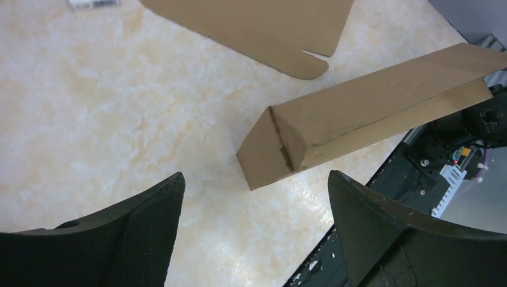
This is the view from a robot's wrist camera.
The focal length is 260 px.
Prompt: How far ahead of your fingertips is the box near (312, 128), counting only the way the gripper faces? Roughly is fine.
Response: 0.05 m

Prompt: Are the gripper and the box near (312, 128) aligned to within 0.02 m?
Response: nope

